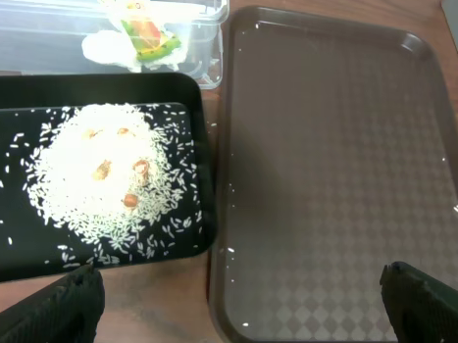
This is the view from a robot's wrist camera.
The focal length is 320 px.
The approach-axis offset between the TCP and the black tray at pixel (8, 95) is 9.4 in.
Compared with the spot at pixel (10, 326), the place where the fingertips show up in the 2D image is higher.
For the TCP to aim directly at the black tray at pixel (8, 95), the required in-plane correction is 9.0 in to the left and 0.0 in up.
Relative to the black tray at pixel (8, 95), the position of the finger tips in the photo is lower.
